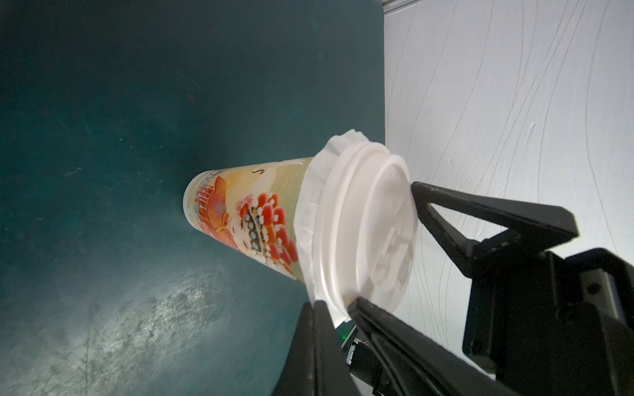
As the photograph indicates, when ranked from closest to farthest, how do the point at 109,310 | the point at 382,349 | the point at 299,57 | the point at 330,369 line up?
the point at 330,369 < the point at 382,349 < the point at 109,310 < the point at 299,57

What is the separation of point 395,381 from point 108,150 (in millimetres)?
220

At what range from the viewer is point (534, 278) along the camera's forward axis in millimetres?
124

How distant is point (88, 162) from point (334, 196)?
177mm

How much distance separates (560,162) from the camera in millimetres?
456

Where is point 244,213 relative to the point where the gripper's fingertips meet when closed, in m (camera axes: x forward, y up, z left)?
(0.038, 0.039, 0.042)

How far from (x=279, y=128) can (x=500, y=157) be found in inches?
20.44

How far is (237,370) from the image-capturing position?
264 millimetres

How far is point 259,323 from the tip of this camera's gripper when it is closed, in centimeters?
22.9

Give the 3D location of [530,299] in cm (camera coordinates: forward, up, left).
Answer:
(12.2, -5.5, -12.0)

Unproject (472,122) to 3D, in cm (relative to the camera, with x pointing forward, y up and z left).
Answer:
(52.4, 15.6, -37.5)

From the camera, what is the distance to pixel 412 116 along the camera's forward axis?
1.940ft

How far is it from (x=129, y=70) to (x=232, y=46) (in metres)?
0.102

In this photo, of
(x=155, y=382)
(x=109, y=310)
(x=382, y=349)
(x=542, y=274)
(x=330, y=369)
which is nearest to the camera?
(x=330, y=369)

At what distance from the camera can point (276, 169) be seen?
0.134 m

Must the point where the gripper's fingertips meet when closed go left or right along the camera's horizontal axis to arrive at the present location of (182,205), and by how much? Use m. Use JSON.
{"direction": "left", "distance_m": 0.121}

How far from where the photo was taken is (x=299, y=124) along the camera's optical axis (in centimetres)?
32.2

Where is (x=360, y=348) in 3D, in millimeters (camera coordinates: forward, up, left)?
(508, -335, -105)

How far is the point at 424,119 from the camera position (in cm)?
57.7

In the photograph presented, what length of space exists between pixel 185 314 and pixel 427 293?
2.187 ft

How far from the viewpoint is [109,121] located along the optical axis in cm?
16.0

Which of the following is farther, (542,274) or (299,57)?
(299,57)

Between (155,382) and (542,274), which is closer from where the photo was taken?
(542,274)

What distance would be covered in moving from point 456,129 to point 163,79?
23.58 inches

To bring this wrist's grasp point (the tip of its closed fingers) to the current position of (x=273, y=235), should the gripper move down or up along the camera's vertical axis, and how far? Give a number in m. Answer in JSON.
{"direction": "up", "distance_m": 0.030}

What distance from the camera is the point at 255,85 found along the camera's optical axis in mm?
258

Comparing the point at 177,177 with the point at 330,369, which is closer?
the point at 330,369
